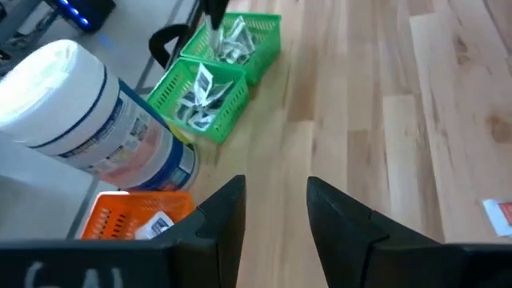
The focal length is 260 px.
Prompt: Which side of the stray packet located at (498, 207) would you tap to send it toward the middle of the picture, left or right?
Response: Right

Prompt: In the camera's view, which direction should the gripper travel to reach the stray packet located at (498, 207), right or left?
Response: Right

